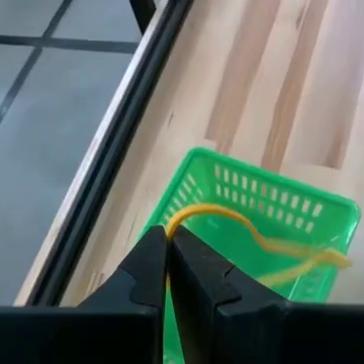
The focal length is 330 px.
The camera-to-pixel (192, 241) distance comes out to nine centimetres.
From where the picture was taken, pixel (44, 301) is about twenty-six centimetres away.
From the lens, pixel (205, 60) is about thirty-five centimetres away.
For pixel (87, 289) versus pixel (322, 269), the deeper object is pixel (87, 289).
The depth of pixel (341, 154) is twenty-eight centimetres.
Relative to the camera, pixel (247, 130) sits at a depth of thirty centimetres.
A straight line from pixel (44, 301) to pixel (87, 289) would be four centimetres long.
